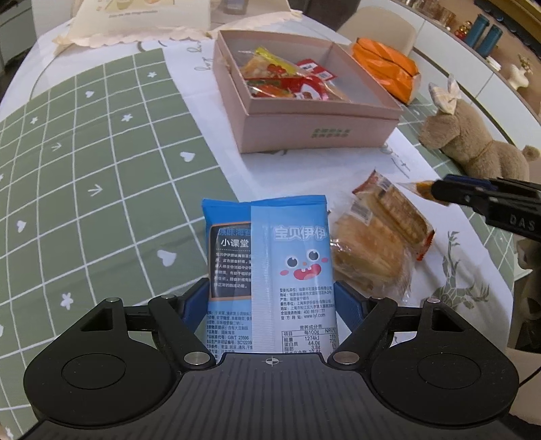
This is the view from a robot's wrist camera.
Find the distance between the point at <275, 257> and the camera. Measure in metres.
about 0.146 m
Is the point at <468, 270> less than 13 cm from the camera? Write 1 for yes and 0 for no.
0
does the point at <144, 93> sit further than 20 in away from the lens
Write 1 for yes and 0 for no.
0
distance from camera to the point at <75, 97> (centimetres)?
about 25.1 cm
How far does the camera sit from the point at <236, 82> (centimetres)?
about 22.6 cm
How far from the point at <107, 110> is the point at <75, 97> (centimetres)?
about 8.2 cm
